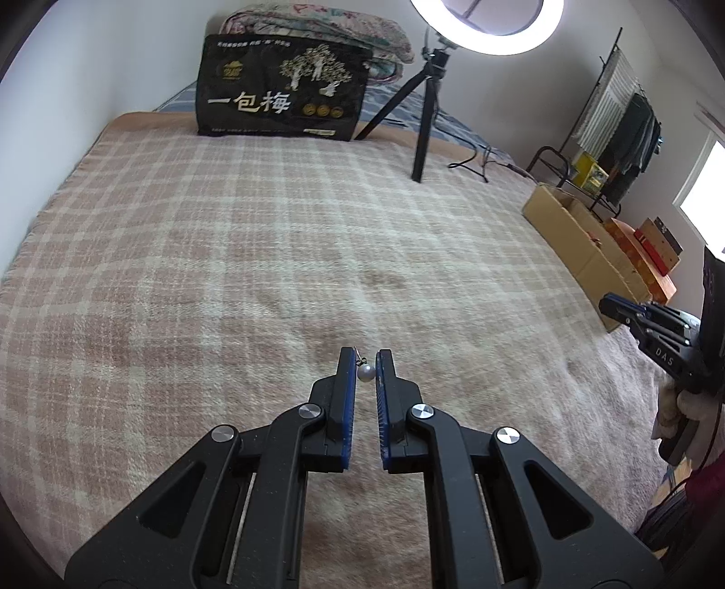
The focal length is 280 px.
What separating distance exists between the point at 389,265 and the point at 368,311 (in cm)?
5.2

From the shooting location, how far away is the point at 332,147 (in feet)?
1.159

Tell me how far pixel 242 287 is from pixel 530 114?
7.776 ft

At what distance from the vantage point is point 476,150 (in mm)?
651

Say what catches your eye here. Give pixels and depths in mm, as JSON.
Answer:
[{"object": "pearl earring", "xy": [366, 373], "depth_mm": 123}]

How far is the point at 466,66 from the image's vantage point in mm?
1259

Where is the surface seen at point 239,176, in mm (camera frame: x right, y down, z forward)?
(-125, -111, 249)

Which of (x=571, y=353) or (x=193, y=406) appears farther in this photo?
(x=571, y=353)

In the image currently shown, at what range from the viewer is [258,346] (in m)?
0.148

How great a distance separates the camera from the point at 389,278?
21.5 centimetres

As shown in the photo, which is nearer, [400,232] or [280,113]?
[400,232]

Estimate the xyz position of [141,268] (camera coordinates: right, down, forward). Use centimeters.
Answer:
(-15.5, -1.2, 15.0)

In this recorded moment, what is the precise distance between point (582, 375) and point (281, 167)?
391 mm

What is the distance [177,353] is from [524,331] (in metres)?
0.267

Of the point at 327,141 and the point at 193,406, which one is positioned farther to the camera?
the point at 327,141

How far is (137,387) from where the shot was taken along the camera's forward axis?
0.106 metres

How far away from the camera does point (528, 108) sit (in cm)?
153.2

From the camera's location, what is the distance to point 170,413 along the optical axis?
0.349 ft
